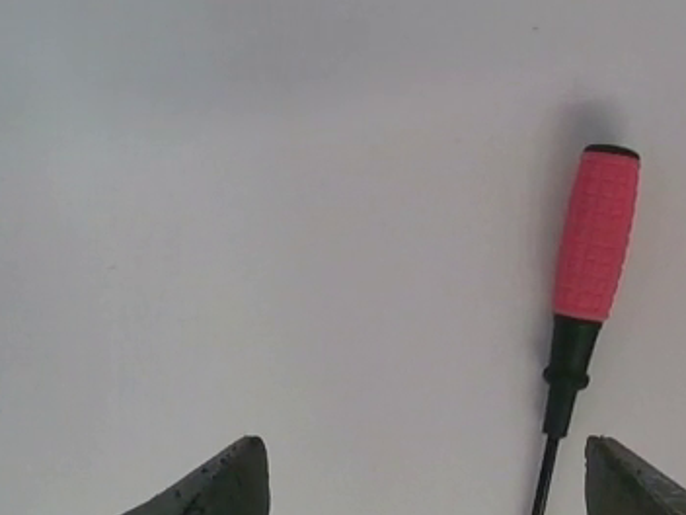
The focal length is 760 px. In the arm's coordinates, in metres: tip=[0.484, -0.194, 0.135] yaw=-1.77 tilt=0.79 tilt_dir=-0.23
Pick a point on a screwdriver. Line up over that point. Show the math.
Screwdriver: pixel (593, 240)
Where the gripper would land: (418, 387)
Error right in the image: about 0.055 m
Error up in the image: about 0.049 m
Image right, in the arm's axes = (cos(yaw), sin(yaw)) = (cos(-1.77), sin(-1.77)) = (-0.198, -0.980)
Image up, in the arm's axes = (-sin(yaw), cos(yaw)) = (0.980, -0.198)
Move = error right * image right + error up * image up = 0.055 * (-0.198, -0.980) + 0.049 * (0.980, -0.198) = (0.037, -0.064) m
New position = tip + move = (0.484, -0.194) + (0.037, -0.064) = (0.521, -0.258) m
Length of the move = sqrt(0.037^2 + (-0.064)^2) = 0.074 m
Lined up already (within 0.02 m)? 0.074 >= 0.02, so no
